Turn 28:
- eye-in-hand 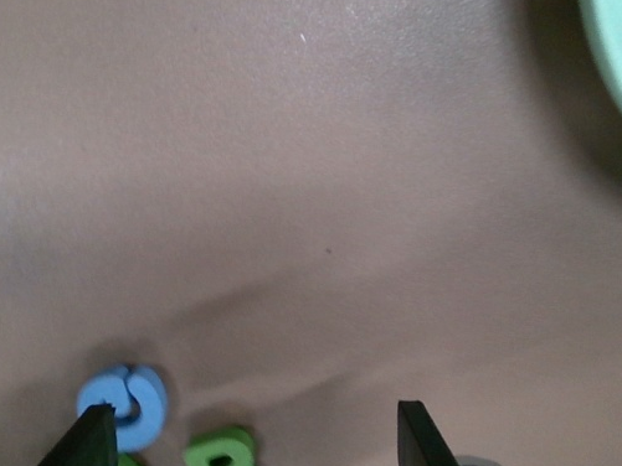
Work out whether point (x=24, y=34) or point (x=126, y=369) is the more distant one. Point (x=126, y=369)
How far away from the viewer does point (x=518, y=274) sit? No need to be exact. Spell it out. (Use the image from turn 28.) Eighteen centimetres
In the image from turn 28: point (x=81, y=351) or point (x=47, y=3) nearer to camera Point (x=47, y=3)
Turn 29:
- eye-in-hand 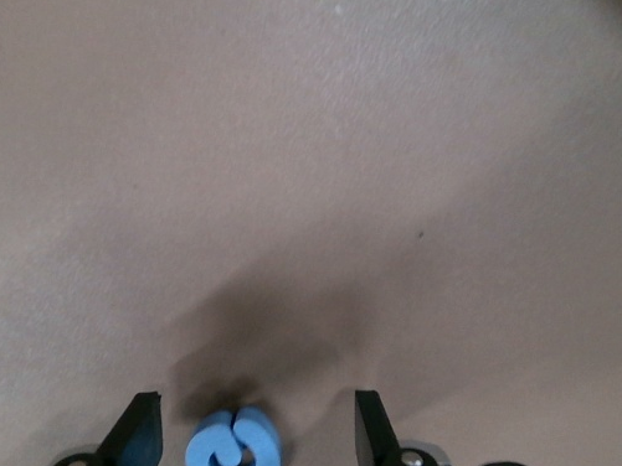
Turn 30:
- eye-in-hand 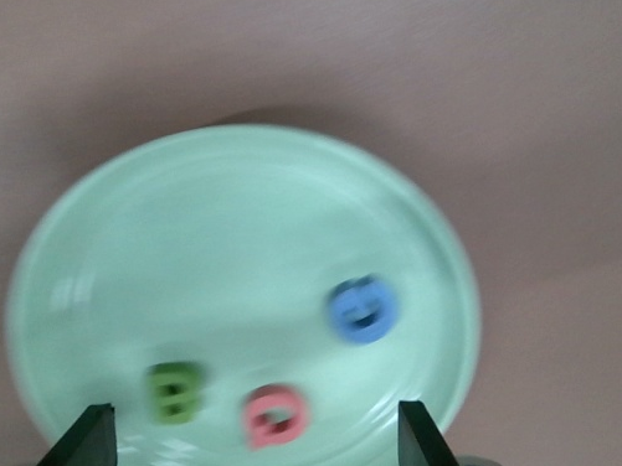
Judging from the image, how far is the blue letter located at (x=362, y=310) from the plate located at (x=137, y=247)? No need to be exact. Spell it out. Eleven centimetres
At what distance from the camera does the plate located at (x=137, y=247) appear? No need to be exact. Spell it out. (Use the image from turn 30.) Twenty-one centimetres
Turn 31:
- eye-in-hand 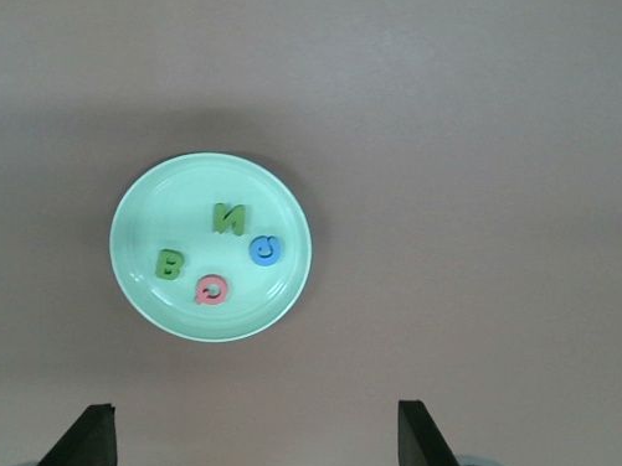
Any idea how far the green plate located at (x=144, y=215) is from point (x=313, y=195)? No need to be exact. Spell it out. Seventeen centimetres
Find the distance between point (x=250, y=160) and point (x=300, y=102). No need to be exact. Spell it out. Seven centimetres
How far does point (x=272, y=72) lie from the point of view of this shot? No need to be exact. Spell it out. Forty-five centimetres
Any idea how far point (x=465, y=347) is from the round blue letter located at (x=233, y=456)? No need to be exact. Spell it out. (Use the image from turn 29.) Eight centimetres
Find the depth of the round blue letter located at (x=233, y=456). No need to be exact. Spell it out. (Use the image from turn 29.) Sixteen centimetres
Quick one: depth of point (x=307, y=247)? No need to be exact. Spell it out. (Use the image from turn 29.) Sixteen centimetres
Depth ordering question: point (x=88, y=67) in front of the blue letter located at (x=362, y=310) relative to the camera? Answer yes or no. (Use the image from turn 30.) Yes
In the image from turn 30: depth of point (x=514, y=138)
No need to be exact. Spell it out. Twenty-one centimetres
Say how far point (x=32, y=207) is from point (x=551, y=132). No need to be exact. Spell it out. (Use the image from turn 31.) Fifty-three centimetres
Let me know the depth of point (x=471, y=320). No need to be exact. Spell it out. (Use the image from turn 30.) Twenty-one centimetres
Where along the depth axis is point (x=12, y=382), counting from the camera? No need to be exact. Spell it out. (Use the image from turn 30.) Twenty-three centimetres
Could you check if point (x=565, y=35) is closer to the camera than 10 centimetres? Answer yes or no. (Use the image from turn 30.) No
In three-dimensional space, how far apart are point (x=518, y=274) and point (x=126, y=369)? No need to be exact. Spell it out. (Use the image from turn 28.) Fifteen centimetres
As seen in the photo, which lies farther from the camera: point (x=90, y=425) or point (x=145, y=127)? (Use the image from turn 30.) Point (x=145, y=127)
